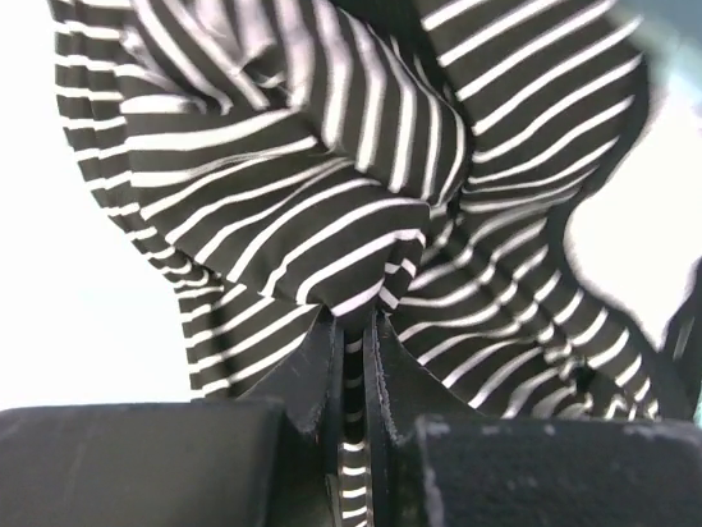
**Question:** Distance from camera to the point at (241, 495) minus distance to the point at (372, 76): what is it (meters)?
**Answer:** -0.104 metres

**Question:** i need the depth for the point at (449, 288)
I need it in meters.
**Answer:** 0.173 metres

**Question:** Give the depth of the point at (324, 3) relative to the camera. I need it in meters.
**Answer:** 0.139 metres

